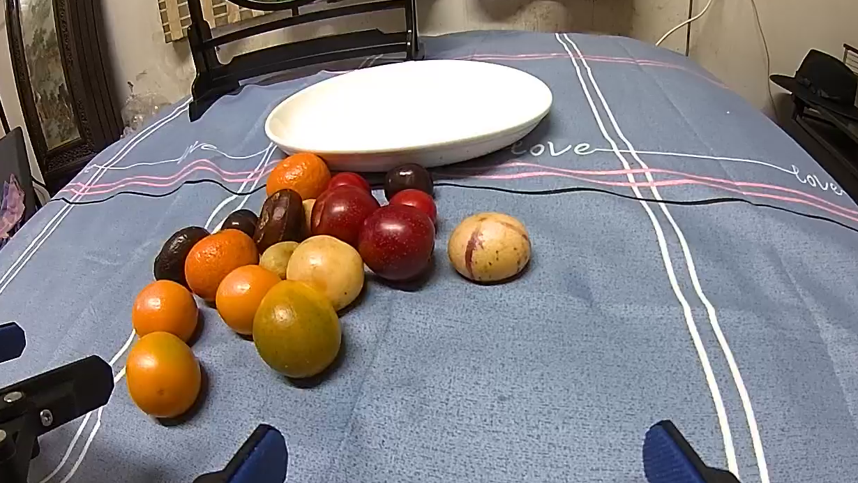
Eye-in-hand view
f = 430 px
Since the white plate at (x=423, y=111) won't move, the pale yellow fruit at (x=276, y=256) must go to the right in the image to meet it.
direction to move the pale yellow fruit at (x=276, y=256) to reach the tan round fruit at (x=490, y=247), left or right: right
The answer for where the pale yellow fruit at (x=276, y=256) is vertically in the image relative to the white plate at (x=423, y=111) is down.
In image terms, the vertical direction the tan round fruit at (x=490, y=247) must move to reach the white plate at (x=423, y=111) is up.
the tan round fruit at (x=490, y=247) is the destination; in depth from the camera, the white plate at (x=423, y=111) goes closer
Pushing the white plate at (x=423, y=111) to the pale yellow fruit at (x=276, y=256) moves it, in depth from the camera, closer
